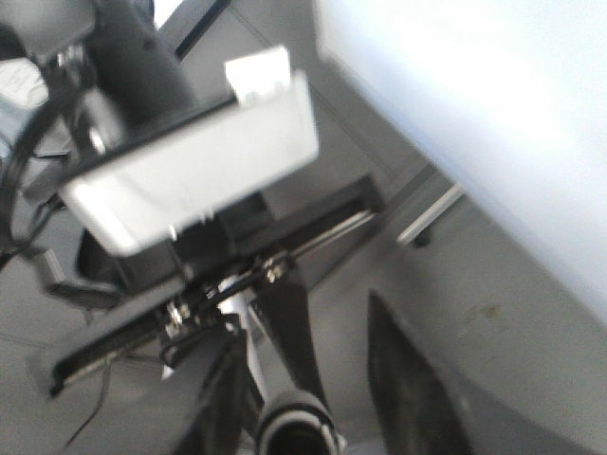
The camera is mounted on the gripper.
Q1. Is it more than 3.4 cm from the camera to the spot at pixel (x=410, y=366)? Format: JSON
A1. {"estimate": true}

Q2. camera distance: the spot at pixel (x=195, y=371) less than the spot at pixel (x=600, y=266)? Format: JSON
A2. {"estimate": true}

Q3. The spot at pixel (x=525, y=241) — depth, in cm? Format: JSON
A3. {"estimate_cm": 44.5}

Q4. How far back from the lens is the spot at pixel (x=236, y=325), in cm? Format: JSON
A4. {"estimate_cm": 10.2}

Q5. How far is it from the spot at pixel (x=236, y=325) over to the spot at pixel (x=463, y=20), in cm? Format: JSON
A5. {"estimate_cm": 39.1}

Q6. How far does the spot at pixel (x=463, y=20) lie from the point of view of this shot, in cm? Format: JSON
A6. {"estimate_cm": 40.6}

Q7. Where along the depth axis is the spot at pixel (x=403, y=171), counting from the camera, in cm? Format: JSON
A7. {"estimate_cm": 121.2}

